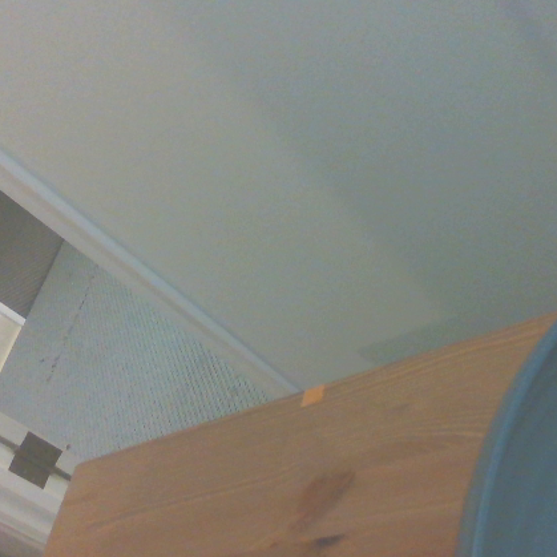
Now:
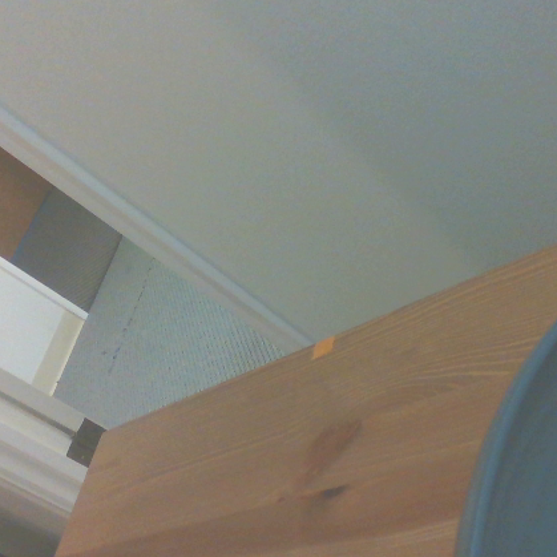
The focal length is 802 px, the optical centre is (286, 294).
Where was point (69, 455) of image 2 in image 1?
[12, 469]
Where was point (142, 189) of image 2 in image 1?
[119, 219]
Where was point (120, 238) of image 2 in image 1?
[62, 245]
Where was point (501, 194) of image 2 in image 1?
[468, 241]
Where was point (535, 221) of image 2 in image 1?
[497, 267]
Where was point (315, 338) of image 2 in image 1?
[278, 366]
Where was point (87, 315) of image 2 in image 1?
[24, 321]
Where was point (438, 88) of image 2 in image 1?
[416, 142]
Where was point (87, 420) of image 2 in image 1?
[30, 434]
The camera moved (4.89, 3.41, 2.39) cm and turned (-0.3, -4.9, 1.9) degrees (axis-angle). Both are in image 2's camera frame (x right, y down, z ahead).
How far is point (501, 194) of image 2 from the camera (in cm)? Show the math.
In image 1: (468, 241)
Lens distortion: small
With the camera's turn undone = (468, 241) rotated by (0.3, 4.9, -1.9) degrees = (540, 228)
Parallax in x = 540 - 501 = 39 px
Pixels from centre = 540 - 286 = 254 px
Depth = (focal length * move right - pixels from centre * move ahead) / parallax = (802 * 4.89 - 254 * 2.39) / 39 = (3921.78 - 607.06) / 39 = 3314.72 / 39 = 85.0 cm
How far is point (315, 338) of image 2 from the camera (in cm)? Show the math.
In image 1: (278, 366)
Lens distortion: small
With the camera's turn undone = (278, 366) rotated by (0.3, 4.9, -1.9) degrees = (349, 361)
Parallax in x = 349 - 315 = 34 px
Pixels from centre = 349 - 286 = 63 px
Depth = (focal length * move right - pixels from centre * move ahead) / parallax = (802 * 4.89 - 63 * 2.39) / 34 = (3921.78 - 150.57) / 34 = 3771.21 / 34 = 110.9 cm
